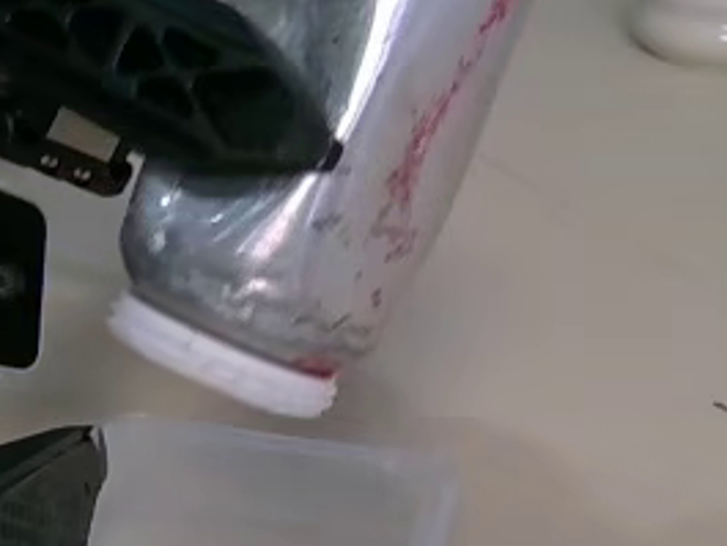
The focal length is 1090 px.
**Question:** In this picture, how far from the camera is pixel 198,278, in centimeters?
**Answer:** roughly 21.7 centimeters

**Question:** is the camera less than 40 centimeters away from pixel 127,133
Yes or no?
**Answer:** yes

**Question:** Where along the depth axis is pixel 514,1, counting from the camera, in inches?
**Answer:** roughly 8.9 inches

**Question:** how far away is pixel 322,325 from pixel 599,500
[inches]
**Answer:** roughly 5.1 inches

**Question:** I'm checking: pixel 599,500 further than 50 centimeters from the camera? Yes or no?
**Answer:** no

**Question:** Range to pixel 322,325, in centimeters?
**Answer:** roughly 22.1 centimeters

